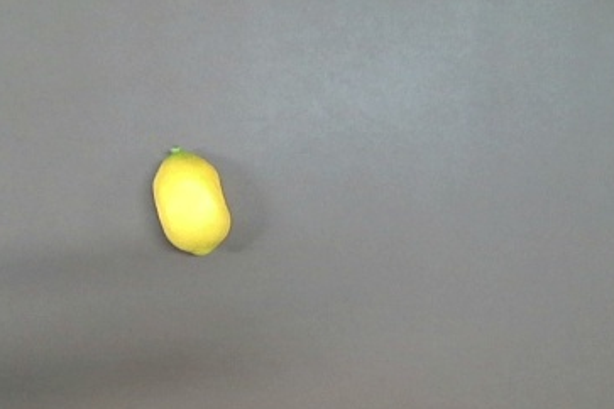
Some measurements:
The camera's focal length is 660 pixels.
[request] If you stood opposite the camera facing the lens, which side is the lemon on, left or right?
[reply] right
[request] With x increasing rightward, is the step dx from the image centre to the lemon positive?
[reply] no
